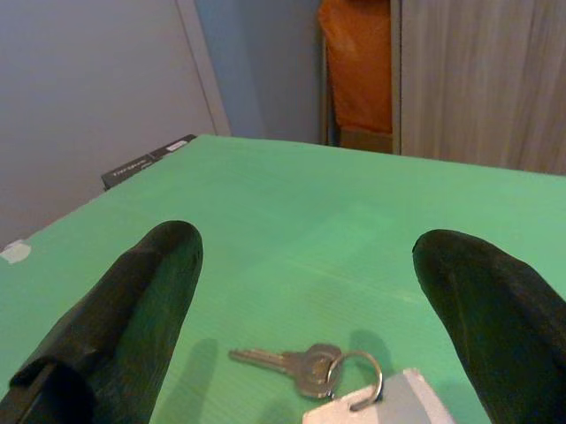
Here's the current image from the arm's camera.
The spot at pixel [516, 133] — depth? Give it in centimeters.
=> Approx. 65.4 centimeters.
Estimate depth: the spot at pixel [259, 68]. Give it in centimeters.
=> Approx. 84.4 centimeters.
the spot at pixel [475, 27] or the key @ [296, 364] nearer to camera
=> The key @ [296, 364].
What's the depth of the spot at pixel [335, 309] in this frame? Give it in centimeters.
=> Approx. 20.6 centimeters.
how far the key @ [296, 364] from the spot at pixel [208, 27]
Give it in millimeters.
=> Approx. 754 millimeters.
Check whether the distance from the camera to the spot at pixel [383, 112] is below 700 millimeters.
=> Nope.
